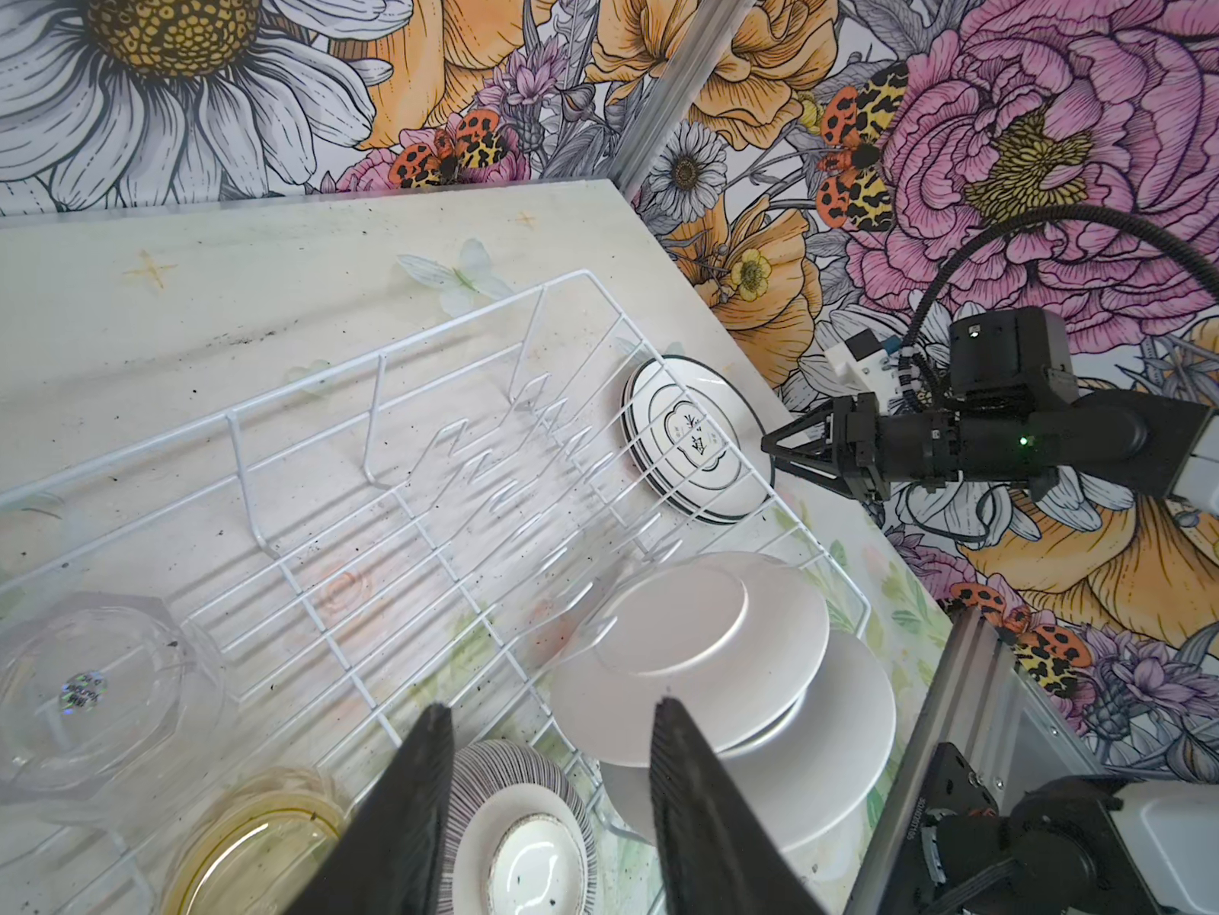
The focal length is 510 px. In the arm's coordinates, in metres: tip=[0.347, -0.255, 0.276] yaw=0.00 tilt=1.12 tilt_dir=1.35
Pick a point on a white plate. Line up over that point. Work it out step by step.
White plate: at (718, 637)
Where the gripper would land: (359, 797)
Offset right in the image ≈ 0.159 m
Offset up in the image ≈ 0.066 m
Image right, in the arm's axes = (cos(yaw), sin(yaw)) = (cos(0.00), sin(0.00)) = (1.000, 0.000)
Image up, in the arm's axes = (-sin(yaw), cos(yaw)) = (0.000, 1.000)
Move = offset right × image right + offset up × image up = 0.159 × (1.000, 0.000) + 0.066 × (0.000, 1.000) = (0.159, 0.066) m
Target = tip + move = (0.347, -0.255) + (0.159, 0.066) = (0.506, -0.189) m
Length of the move = √(0.159² + 0.066²) = 0.172 m
Lined up to begin with (within 0.02 m)? 0.172 ≥ 0.02, so no
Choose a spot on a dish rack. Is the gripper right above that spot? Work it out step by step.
Dish rack: at (382, 522)
Where the gripper would land: (359, 797)
Offset right in the image ≈ -0.015 m (as if seen from straight overhead; perspective puts the point's pixel right of the landing spot)
Offset up in the image ≈ 0.155 m
Image right, in the arm's axes = (cos(yaw), sin(yaw)) = (cos(0.00), sin(0.00)) = (1.000, 0.000)
Image up, in the arm's axes = (-sin(yaw), cos(yaw)) = (0.000, 1.000)
Move = offset right × image right + offset up × image up = -0.015 × (1.000, 0.000) + 0.155 × (0.000, 1.000) = (-0.015, 0.155) m
Target = tip + move = (0.347, -0.255) + (-0.015, 0.155) = (0.332, -0.100) m
Length of the move = √((-0.015)² + 0.155²) = 0.156 m
Lined up (within 0.02 m)? 0.156 ≥ 0.02, so no
